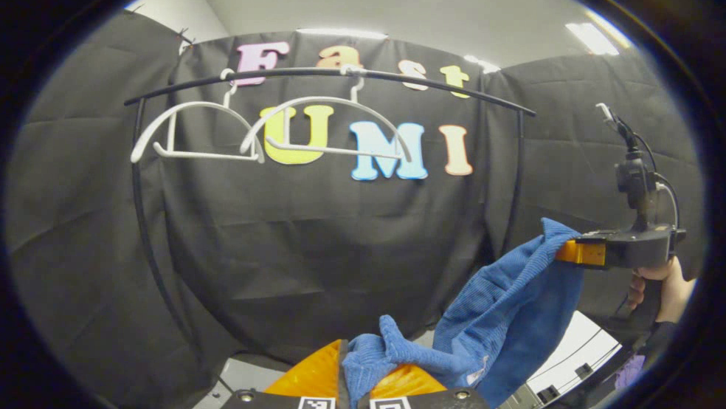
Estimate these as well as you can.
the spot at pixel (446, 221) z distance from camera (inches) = 49.5
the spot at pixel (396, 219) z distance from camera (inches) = 46.0
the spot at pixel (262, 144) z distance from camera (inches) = 39.0
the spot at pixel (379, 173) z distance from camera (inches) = 45.3
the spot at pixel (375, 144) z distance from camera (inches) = 45.2
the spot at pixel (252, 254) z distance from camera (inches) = 39.6
